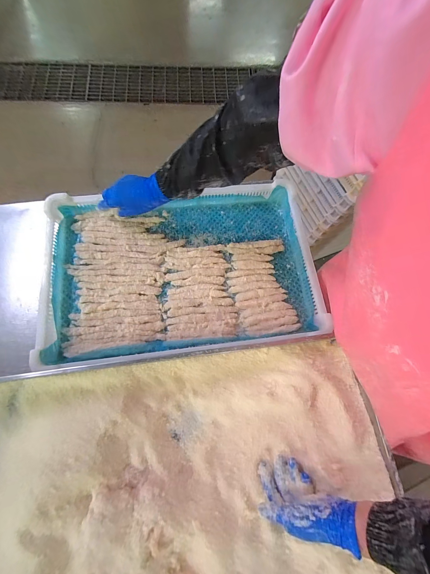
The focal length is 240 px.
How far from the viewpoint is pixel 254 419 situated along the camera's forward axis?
469mm

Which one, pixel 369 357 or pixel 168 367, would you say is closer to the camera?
pixel 369 357

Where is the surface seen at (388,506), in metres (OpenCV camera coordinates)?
(0.233, 0.295, 0.329)

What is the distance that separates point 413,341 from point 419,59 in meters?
0.218

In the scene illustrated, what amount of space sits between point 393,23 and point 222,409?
53.6 cm

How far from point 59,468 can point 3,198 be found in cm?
155.0

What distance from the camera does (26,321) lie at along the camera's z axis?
0.541m

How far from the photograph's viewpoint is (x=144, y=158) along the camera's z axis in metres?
1.627

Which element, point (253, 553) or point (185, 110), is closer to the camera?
point (253, 553)

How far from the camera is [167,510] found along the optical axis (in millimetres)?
401

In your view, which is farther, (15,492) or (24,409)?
(24,409)

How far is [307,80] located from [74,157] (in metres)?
1.918

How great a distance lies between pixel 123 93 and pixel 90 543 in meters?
2.404

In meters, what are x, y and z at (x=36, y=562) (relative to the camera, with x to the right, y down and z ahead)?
(-0.274, 0.420, 0.373)

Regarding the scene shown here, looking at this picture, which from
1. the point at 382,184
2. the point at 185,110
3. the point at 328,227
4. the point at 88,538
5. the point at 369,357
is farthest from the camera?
the point at 185,110

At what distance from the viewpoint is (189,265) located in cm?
55.8

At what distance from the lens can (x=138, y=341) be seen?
1.649ft

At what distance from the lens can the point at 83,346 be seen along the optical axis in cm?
49.4

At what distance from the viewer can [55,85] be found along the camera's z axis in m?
1.751

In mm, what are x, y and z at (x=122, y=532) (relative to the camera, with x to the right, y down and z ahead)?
(-147, 391, 388)

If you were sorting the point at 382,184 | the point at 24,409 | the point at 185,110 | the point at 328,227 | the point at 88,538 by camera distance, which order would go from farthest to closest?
the point at 185,110 > the point at 328,227 > the point at 24,409 > the point at 88,538 > the point at 382,184

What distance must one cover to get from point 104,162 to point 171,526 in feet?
5.884

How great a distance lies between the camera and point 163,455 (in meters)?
0.452
